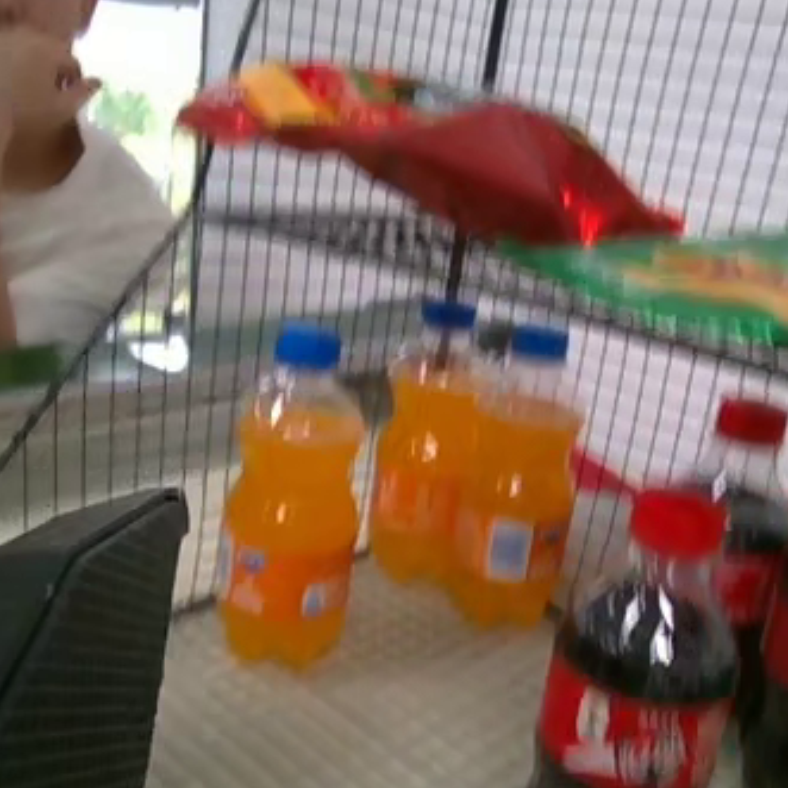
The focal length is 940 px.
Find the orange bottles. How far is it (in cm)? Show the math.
Position in the image: (291, 496)
Endpoints: (272, 659), (318, 329)
Apparent size = sqrt((318 - 272)**2 + (659 - 329)**2) = 333 px
Real size ~ 15.1 cm
Distance from the camera = focal length * real size / apparent size = 940 * 15.1 / 333 = 42.6 cm
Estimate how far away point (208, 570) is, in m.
0.492
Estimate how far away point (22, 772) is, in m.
0.063
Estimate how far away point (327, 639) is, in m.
0.438
